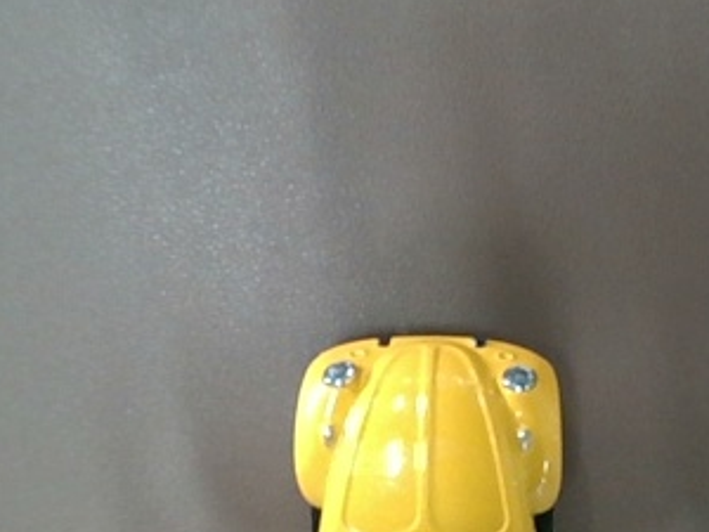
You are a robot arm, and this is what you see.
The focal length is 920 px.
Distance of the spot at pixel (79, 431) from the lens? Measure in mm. 185 millimeters
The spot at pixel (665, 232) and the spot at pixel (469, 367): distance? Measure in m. 0.051 meters
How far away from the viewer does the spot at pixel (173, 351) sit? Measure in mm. 181 millimeters
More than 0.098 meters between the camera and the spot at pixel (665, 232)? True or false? True
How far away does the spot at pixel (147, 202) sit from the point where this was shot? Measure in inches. 7.0 inches
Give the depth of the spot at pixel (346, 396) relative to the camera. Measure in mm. 156 millimeters
